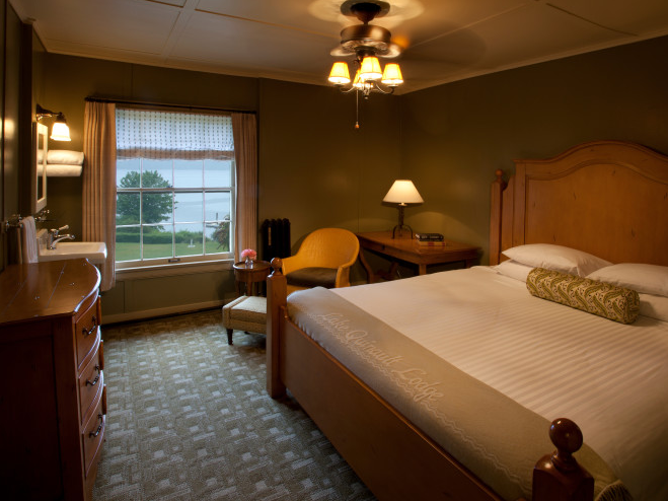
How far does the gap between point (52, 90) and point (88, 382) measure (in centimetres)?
288

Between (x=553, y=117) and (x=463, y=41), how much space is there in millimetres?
990

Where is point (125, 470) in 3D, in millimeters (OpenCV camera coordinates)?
(-1008, 1060, 2266)

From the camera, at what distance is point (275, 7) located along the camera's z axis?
2736 mm

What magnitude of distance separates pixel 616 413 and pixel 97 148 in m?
4.13

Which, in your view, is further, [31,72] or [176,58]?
[176,58]

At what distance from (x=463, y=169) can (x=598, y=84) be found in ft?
4.71

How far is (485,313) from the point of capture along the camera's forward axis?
8.35 feet

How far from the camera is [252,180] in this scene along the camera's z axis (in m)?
4.68

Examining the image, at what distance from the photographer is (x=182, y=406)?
287 cm

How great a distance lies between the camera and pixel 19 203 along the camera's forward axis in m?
3.01

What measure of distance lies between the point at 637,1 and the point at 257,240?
359cm

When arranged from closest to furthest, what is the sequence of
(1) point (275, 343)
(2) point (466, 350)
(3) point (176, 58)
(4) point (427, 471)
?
(4) point (427, 471) < (2) point (466, 350) < (1) point (275, 343) < (3) point (176, 58)

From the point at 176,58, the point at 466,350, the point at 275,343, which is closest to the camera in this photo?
the point at 466,350

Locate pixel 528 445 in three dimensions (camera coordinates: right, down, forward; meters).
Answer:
(0.55, 0.55, 1.30)

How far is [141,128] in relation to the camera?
13.9 ft

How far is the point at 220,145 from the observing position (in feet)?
15.1

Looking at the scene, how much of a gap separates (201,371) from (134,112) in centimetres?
241

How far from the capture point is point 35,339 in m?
1.76

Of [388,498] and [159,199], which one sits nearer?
[388,498]

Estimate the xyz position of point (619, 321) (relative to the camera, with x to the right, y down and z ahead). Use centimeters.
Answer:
(153, 38, 243)

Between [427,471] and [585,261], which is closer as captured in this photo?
[427,471]

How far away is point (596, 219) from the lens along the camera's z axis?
10.7ft
